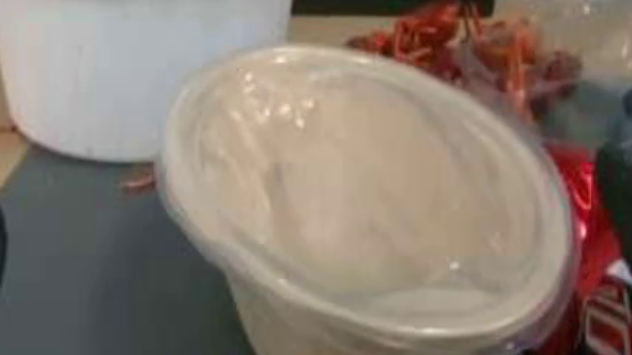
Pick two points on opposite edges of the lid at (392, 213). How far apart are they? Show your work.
True span: about 16.0 cm
Edge pixels: (171, 112), (567, 294)
Span in pixels = sqrt((567 - 171)^2 + (294 - 112)^2) = 436 px
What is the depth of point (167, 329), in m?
0.302
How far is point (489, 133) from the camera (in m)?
0.294
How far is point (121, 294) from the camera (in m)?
0.322
